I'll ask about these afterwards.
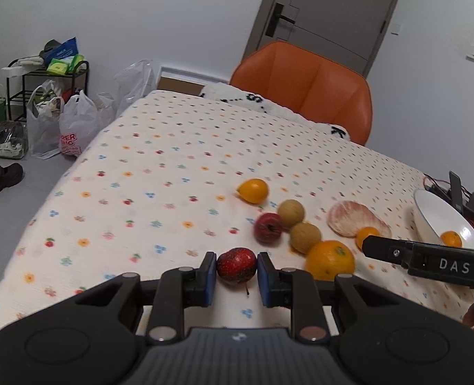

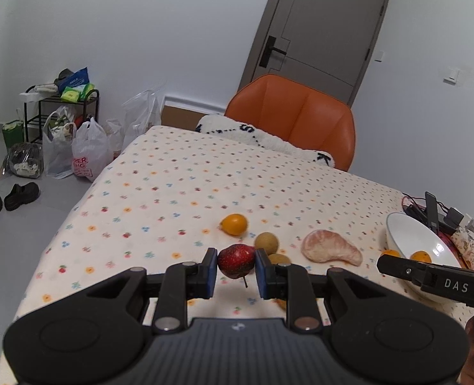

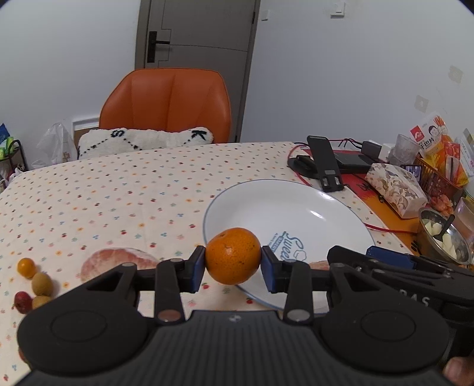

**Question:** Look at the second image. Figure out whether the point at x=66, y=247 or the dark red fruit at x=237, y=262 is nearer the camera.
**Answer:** I'd say the dark red fruit at x=237, y=262.

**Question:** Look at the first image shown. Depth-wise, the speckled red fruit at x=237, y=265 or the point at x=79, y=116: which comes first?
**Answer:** The speckled red fruit at x=237, y=265 sits closer.

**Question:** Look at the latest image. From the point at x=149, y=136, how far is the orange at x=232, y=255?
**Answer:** 62cm or so.

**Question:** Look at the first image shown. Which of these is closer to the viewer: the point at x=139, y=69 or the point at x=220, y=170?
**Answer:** It's the point at x=220, y=170.

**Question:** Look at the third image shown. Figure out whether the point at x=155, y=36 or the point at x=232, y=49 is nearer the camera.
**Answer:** The closer one is the point at x=155, y=36.

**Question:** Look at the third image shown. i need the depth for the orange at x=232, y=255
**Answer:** Estimated at 13cm.

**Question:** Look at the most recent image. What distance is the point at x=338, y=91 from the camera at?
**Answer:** Approximately 89cm.

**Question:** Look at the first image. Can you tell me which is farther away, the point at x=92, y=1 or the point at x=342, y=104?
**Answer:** The farther one is the point at x=92, y=1.

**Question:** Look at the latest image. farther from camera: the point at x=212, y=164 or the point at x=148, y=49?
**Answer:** It's the point at x=148, y=49.

